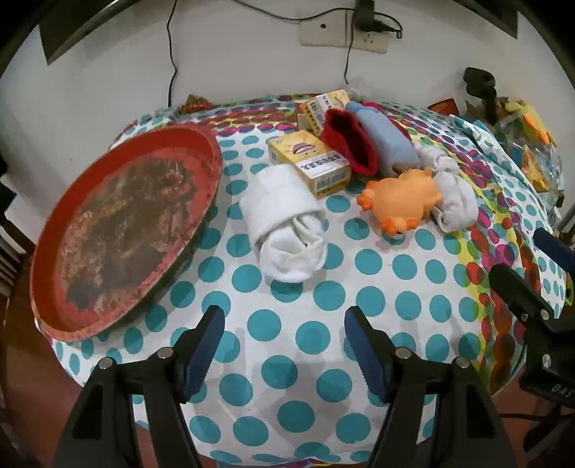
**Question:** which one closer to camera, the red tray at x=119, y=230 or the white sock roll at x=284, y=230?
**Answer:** the white sock roll

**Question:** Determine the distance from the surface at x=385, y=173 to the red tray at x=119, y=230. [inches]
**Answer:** 12.1 inches

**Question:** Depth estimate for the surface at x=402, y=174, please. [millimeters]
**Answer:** 180 millimeters

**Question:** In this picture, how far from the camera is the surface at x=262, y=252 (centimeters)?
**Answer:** 14.8 centimeters

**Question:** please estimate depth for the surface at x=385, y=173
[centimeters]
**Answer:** 19.5 centimeters

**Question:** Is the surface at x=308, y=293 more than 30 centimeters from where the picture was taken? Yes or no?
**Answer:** no

